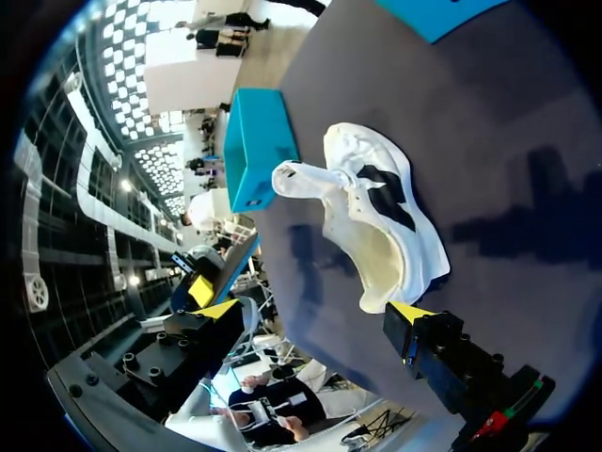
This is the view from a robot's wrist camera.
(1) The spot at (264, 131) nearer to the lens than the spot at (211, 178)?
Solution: Yes
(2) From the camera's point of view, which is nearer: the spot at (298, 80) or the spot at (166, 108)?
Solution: Pretty sure it's the spot at (298, 80).
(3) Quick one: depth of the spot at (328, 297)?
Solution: Estimated at 49.6 centimeters.
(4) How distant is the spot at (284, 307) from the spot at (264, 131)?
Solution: About 72.1 centimeters apart.
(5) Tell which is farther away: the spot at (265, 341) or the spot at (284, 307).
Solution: The spot at (265, 341) is the more distant one.
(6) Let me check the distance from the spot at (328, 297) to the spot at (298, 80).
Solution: The distance is about 58.8 centimeters.
